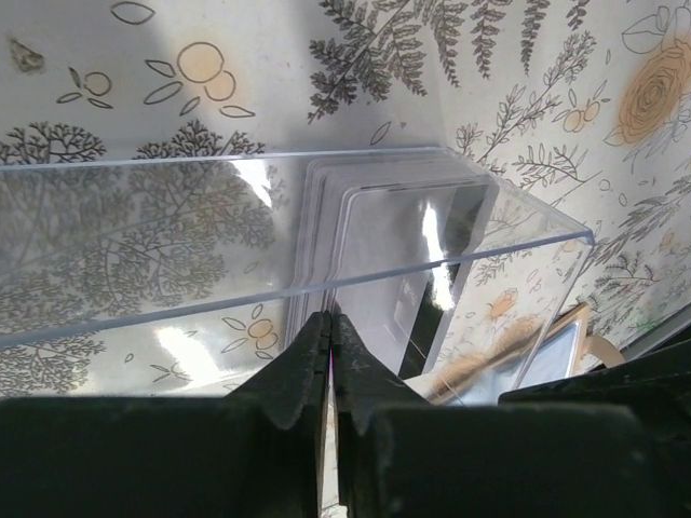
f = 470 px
Question: The surface at <7, 138> — depth? No need to be exact. Tell me briefly.
Answer: Depth: 4 inches.

Question: What's the camera depth reading for the surface at <271, 41>? No need to be exact. Tell me briefly.
Answer: I'd say 5 inches.

Question: Depth ordering question: the surface at <559, 299> in front of the surface at <397, 232> relative to the camera?
Answer: Nope.

Question: Which is nearer in depth, the surface at <136, 45> or the surface at <597, 27>? Tell me briefly.
Answer: The nearer one is the surface at <136, 45>.

